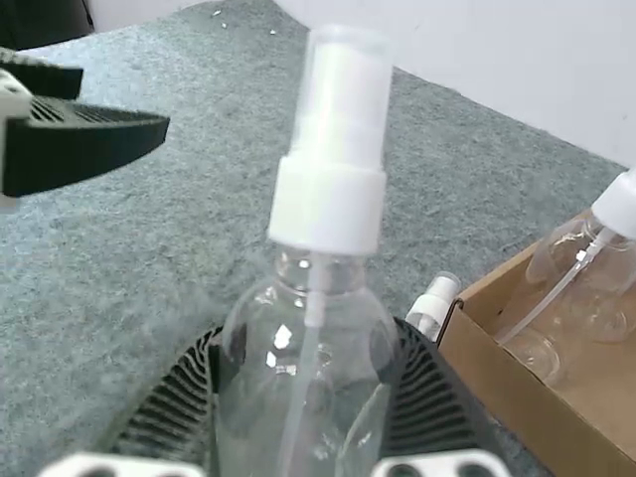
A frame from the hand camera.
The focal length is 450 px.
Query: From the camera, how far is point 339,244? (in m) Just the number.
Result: 0.10
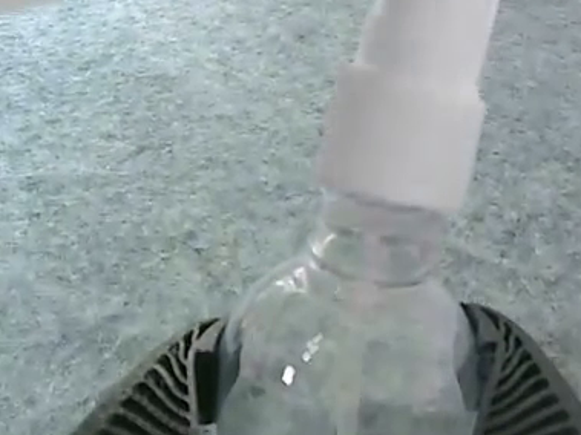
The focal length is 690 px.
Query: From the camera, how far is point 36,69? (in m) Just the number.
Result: 0.37
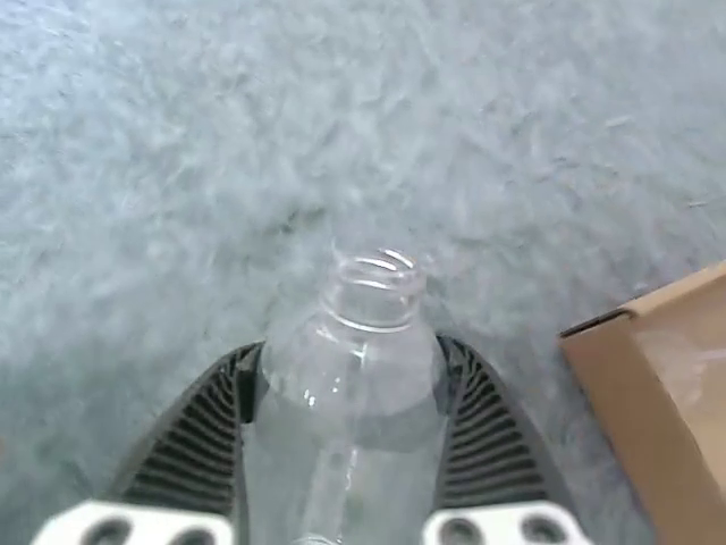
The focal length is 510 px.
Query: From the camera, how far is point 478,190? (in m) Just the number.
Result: 0.25
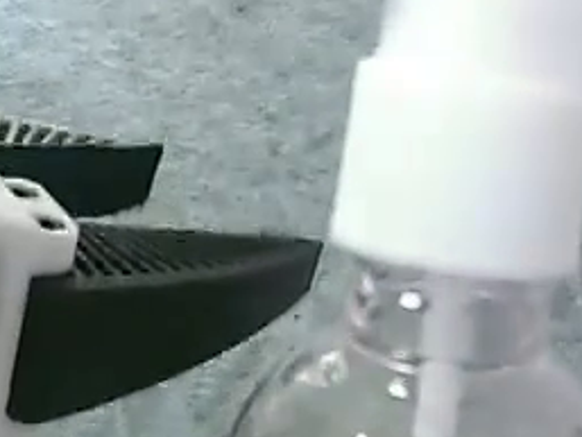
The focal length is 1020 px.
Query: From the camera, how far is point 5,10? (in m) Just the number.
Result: 0.54
